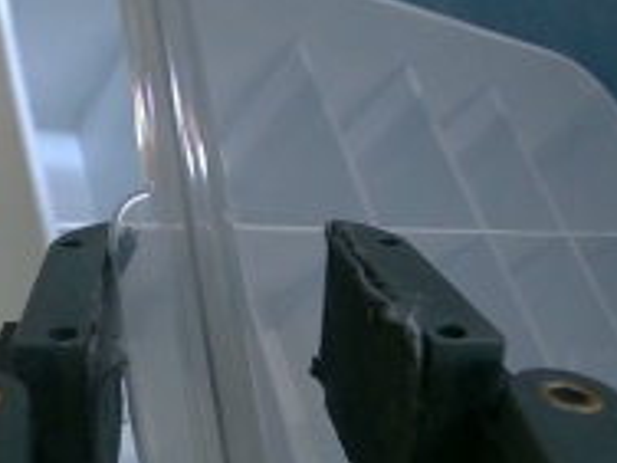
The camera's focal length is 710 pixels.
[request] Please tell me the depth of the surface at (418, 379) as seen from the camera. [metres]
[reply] approximately 0.077 m
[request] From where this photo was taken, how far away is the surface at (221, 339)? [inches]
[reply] approximately 3.7 in
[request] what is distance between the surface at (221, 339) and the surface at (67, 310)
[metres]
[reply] approximately 0.024 m
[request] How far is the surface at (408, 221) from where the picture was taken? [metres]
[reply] approximately 0.223 m
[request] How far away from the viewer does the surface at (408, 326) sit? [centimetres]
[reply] approximately 7.9 cm
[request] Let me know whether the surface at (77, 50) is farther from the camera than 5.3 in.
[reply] yes
